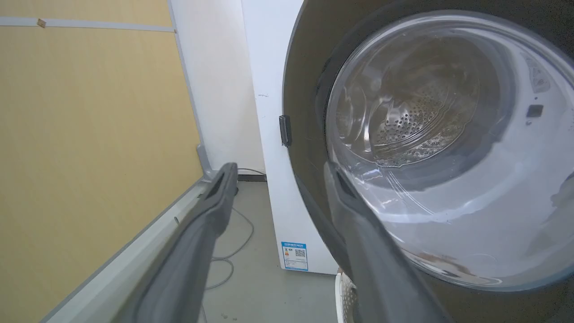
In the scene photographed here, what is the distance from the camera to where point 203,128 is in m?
1.138

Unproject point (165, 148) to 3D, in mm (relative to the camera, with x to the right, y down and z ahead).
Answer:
(-508, -28, 932)

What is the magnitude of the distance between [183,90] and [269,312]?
0.941m

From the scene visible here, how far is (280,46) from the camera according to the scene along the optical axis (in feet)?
1.295

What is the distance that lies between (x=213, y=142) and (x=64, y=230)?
0.682 metres

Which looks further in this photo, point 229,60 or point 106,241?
point 229,60

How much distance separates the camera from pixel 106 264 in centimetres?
70.4

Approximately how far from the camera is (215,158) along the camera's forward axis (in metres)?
1.203

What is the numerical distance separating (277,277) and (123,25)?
38.19 inches

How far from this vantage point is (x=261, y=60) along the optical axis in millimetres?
411

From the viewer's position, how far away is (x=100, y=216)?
0.685 m

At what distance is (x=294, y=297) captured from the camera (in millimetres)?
606

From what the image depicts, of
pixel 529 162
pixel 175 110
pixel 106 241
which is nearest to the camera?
pixel 529 162

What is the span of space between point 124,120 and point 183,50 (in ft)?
1.428

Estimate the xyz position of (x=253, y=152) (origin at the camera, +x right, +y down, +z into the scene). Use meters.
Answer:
(-0.164, -0.015, 1.148)

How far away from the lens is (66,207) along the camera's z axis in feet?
1.943

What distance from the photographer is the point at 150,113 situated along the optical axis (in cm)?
84.5

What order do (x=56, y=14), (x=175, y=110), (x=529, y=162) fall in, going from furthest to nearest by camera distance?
(x=175, y=110)
(x=56, y=14)
(x=529, y=162)

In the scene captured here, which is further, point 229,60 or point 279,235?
point 229,60

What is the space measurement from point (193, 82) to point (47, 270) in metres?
0.845

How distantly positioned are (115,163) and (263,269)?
0.606 meters

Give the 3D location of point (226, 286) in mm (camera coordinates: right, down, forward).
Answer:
(-177, 401, 662)

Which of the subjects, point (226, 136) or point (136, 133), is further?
point (226, 136)
